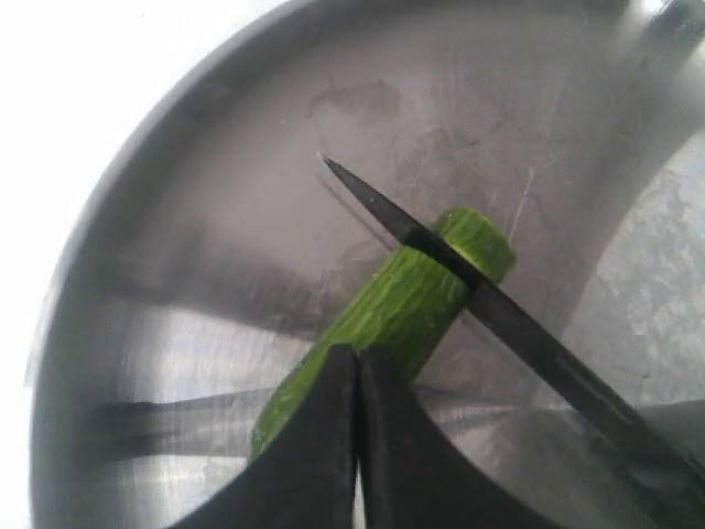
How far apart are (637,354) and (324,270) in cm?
9.8

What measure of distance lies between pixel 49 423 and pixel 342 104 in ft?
0.380

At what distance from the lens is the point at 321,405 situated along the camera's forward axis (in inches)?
3.50

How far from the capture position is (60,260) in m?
0.144

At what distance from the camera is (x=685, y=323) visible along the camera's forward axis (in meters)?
0.168

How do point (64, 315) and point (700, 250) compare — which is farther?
point (700, 250)

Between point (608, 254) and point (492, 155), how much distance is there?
47 millimetres

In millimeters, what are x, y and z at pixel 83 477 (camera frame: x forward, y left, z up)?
(136, 67, -59)

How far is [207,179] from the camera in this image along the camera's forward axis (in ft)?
0.501

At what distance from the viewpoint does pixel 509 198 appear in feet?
0.540

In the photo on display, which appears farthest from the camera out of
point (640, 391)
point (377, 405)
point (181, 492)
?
point (640, 391)

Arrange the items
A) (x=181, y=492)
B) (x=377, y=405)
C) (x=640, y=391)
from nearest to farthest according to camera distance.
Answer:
(x=377, y=405) < (x=181, y=492) < (x=640, y=391)

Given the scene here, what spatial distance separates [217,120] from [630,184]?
0.422 feet

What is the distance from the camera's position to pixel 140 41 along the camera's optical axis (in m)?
0.156

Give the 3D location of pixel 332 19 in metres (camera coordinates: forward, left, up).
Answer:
(0.165, 0.006, 0.067)

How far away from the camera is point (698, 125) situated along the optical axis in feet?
0.591

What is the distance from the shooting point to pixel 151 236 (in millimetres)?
148

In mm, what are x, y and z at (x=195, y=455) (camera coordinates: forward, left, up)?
(140, 40, -55)

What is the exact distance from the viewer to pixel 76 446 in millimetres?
137

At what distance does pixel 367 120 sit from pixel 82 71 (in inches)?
3.19

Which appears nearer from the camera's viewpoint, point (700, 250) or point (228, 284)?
point (228, 284)

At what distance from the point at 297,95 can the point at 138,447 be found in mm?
105

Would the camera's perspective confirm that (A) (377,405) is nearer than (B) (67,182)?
Yes
